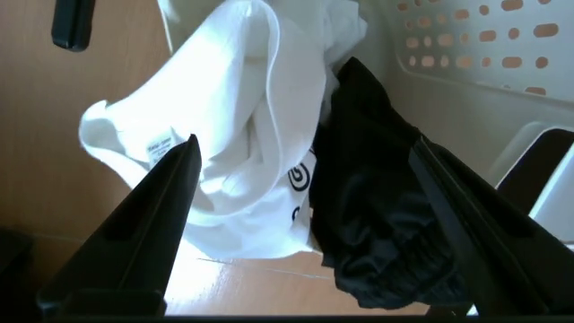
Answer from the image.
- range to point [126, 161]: 23.0 cm
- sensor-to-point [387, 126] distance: 32.9 cm
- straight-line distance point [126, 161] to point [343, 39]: 38.4 cm
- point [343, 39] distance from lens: 47.4 cm
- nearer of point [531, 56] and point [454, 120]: point [531, 56]
